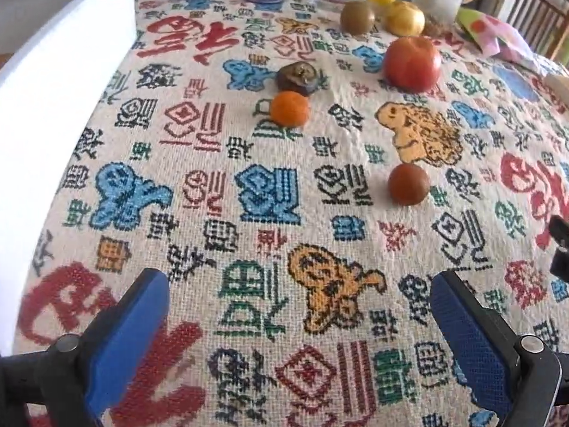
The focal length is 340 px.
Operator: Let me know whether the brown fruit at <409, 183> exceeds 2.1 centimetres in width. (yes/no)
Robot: yes
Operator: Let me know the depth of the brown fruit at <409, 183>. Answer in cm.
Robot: 23.2 centimetres
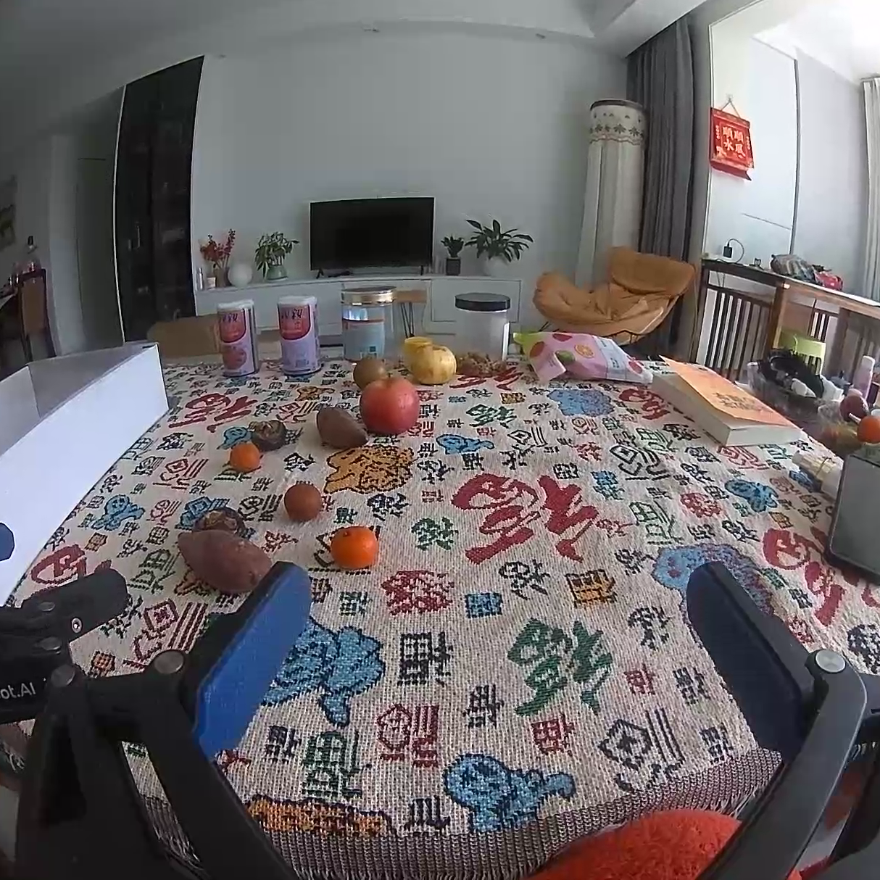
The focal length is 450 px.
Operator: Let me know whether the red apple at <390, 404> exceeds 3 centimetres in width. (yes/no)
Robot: yes
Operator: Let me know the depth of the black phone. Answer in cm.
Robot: 30.1 centimetres
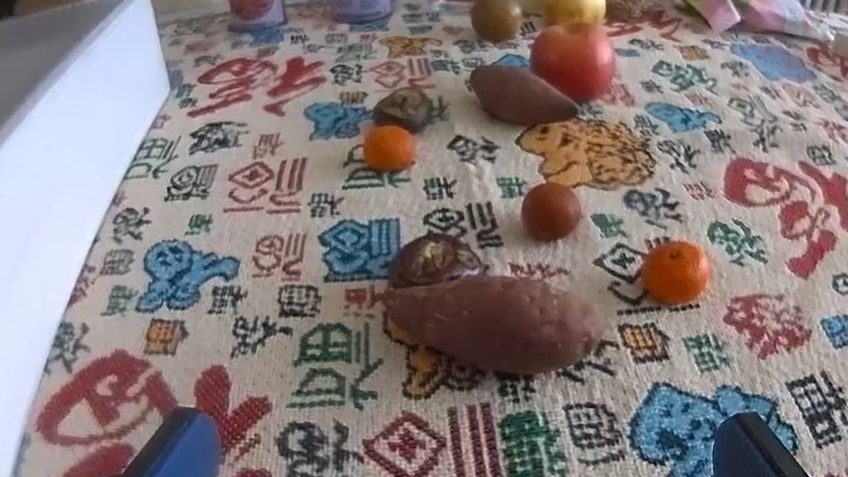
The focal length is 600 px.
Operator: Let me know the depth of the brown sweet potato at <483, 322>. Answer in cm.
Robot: 23.8 centimetres
